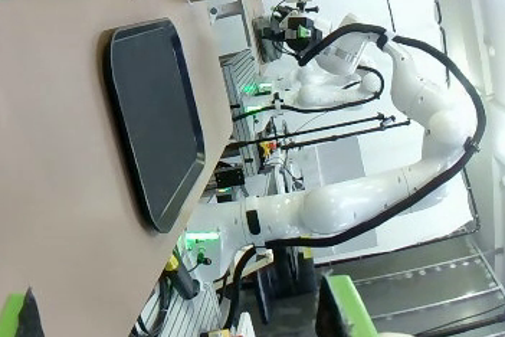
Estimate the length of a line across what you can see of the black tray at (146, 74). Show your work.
Real span ~ 27.4 cm
Edge pixels: (134, 26), (179, 209)
Span in pixels = sqrt((179 - 134)**2 + (209 - 26)**2) = 188 px
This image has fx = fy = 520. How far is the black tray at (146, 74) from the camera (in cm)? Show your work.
Depth = focal length * real span / span in pixels = 520 * 27.4 / 188 = 75.8 cm
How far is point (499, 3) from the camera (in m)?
3.359
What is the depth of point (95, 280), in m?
0.473
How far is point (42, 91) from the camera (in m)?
0.451
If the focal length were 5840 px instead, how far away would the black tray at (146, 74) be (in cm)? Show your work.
Depth = focal length * real span / span in pixels = 5840 * 27.4 / 188 = 851.1 cm
